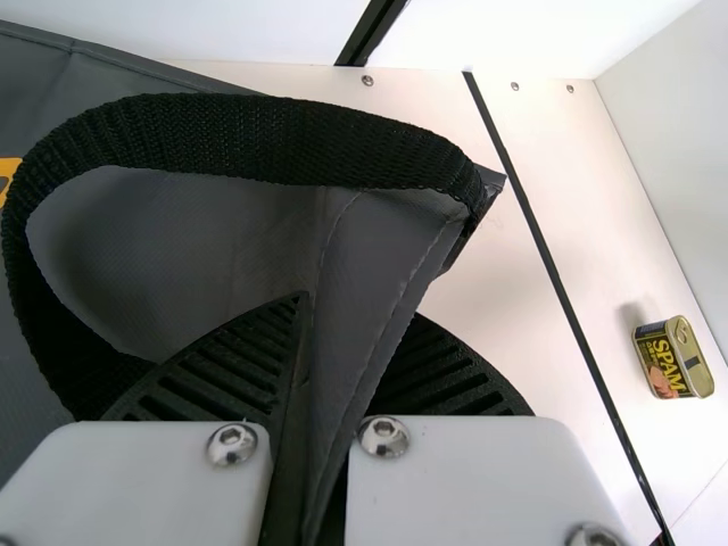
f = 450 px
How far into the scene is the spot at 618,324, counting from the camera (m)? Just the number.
0.570

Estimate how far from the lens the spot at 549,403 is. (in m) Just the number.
0.472

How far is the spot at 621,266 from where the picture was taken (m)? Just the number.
0.613

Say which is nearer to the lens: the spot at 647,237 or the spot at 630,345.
spot at 630,345

